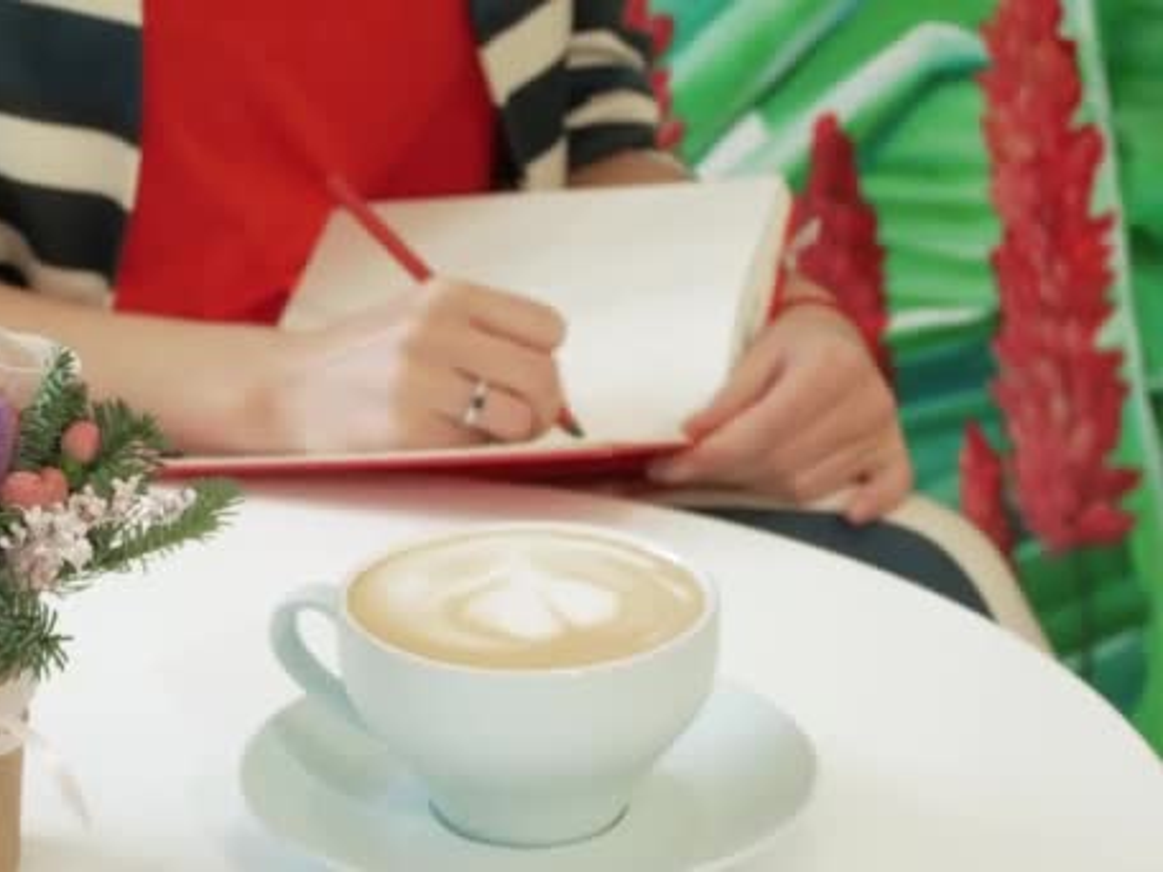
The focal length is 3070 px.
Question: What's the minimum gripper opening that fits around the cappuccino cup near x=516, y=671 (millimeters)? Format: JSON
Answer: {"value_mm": 117}

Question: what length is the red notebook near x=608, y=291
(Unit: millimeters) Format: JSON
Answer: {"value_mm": 247}

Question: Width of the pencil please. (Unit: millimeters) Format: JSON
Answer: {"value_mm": 8}

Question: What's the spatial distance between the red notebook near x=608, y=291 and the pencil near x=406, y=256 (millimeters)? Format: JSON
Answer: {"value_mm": 81}

